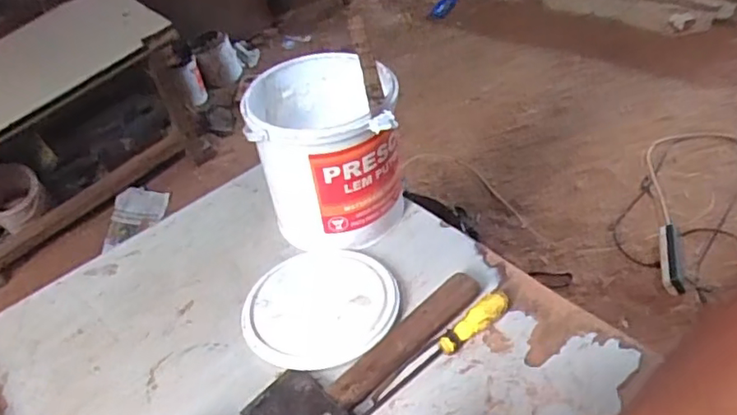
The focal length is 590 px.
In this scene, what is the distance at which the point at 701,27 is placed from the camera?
2175mm

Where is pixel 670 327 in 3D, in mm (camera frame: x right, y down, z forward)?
(714, 283, 1402)

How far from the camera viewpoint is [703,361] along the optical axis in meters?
0.352

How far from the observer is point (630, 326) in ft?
4.760

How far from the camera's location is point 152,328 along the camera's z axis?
69.2 cm

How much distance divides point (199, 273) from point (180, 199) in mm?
1352

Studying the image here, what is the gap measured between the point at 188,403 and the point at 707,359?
48.2 centimetres

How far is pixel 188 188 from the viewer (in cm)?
203.1

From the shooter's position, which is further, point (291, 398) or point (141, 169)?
point (141, 169)

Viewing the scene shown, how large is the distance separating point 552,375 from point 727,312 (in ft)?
0.876

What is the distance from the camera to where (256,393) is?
2.029 ft

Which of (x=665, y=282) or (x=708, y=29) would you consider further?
(x=708, y=29)

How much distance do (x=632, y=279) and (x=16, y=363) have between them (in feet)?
4.524

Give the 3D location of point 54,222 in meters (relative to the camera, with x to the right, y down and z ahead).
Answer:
(-0.969, 0.047, 1.833)

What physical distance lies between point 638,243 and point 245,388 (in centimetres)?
130.9

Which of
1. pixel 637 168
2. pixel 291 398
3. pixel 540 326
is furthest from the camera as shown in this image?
pixel 637 168

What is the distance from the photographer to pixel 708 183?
5.546 ft

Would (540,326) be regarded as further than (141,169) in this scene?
No

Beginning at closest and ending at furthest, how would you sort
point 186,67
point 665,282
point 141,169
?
point 665,282, point 141,169, point 186,67

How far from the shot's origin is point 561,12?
2385 millimetres

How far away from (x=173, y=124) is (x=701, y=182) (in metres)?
1.713

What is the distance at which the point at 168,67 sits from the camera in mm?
2087

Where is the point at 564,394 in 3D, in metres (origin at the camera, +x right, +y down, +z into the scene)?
(0.192, 0.182, 0.581)
